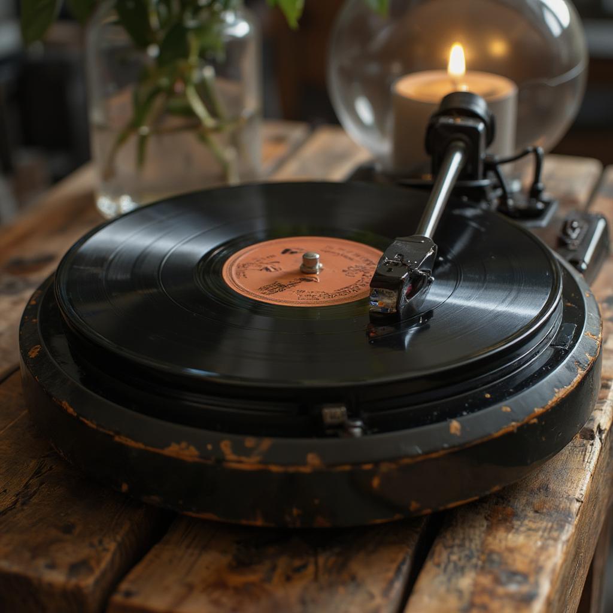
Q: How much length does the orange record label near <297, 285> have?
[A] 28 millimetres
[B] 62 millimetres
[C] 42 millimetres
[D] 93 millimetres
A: [D]
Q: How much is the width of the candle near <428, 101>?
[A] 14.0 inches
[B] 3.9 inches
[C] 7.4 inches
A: [B]
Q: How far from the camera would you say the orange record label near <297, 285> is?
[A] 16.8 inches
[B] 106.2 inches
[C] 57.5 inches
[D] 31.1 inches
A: [D]
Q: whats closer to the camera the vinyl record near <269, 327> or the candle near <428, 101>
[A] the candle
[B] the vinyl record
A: [B]
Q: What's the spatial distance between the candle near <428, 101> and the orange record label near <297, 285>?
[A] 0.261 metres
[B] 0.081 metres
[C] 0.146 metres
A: [A]
